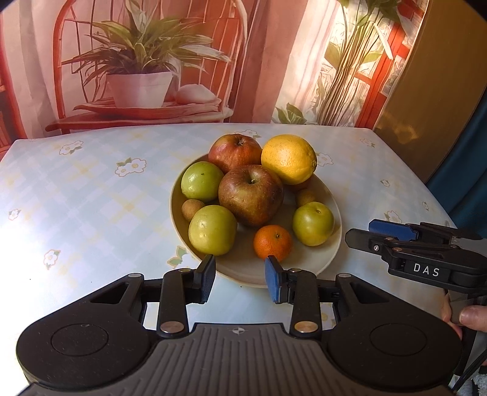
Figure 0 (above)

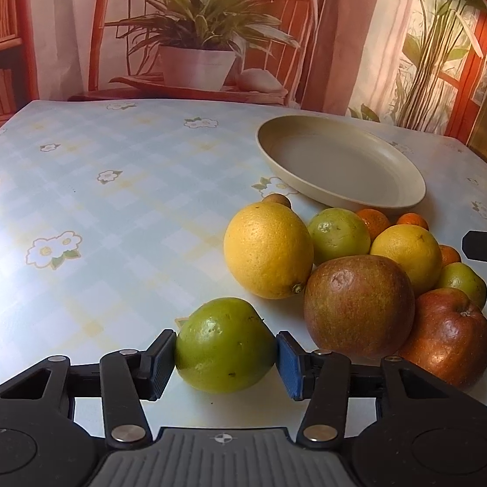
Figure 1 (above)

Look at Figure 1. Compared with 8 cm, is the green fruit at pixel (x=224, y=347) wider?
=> no
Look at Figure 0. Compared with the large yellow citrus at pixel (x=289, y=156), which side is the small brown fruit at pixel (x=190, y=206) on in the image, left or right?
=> left
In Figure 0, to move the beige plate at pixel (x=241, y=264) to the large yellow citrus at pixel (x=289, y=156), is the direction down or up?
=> up
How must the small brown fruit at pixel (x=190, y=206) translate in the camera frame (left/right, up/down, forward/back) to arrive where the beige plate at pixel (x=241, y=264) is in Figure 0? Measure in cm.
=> right: 5.1 cm; down: 5.7 cm; back: 0.7 cm
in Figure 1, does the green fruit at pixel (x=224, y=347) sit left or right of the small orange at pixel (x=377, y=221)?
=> left
